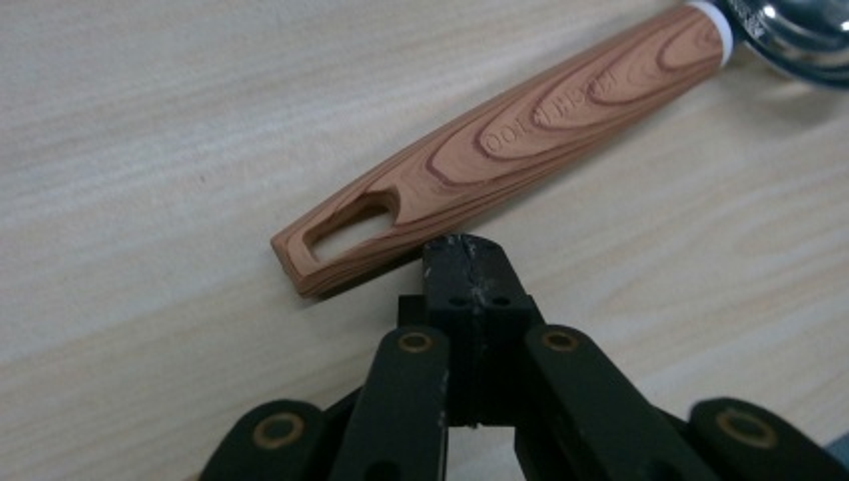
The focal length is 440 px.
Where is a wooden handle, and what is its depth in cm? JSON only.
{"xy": [525, 135], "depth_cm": 13.1}
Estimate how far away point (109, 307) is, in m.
0.122
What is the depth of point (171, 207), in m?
0.127
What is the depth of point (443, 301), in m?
0.081
